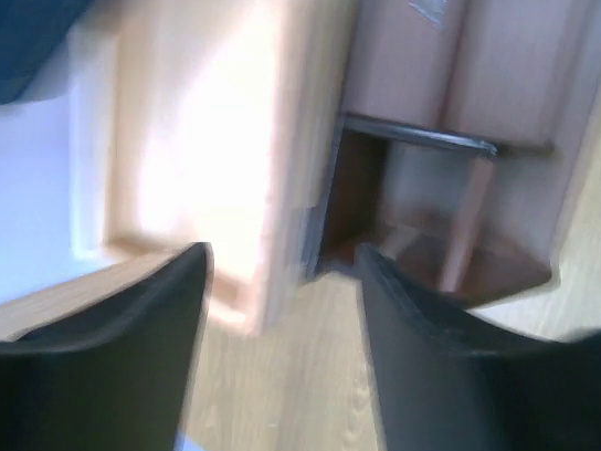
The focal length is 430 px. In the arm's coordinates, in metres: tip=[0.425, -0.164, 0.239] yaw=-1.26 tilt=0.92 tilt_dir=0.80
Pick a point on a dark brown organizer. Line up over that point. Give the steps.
Dark brown organizer: pixel (466, 111)
Where the gripper would land: (424, 204)
Offset right in the picture: about 0.034 m
Offset up in the picture: about 0.058 m
Picture right, in the arm's axes = (cos(yaw), sin(yaw)) = (cos(-1.26), sin(-1.26)) = (0.306, -0.952)
Picture up, in the arm's axes = (-sin(yaw), cos(yaw)) = (0.952, 0.306)
Move = offset right * picture right + offset up * picture up = 0.034 * (0.306, -0.952) + 0.058 * (0.952, 0.306) = (0.066, -0.015) m
Target = tip + move = (0.425, -0.164) + (0.066, -0.015) = (0.491, -0.179) m
Length of the move = sqrt(0.066^2 + (-0.015)^2) = 0.068 m
Lined up before moving (within 0.02 m)? 0.068 >= 0.02, so no
